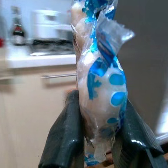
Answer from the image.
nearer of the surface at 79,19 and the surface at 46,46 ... surface at 79,19
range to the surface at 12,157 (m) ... 0.701
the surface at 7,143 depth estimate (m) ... 0.665
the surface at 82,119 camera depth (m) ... 0.066
